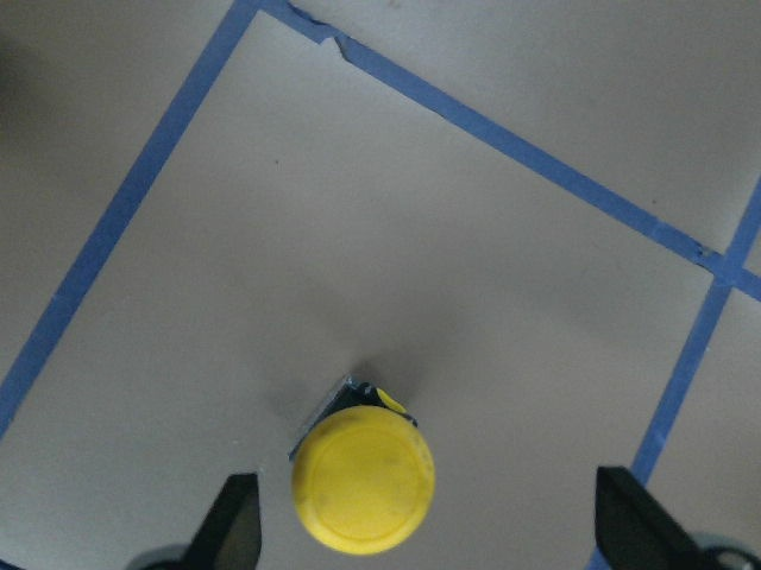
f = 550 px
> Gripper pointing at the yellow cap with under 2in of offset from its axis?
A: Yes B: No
A
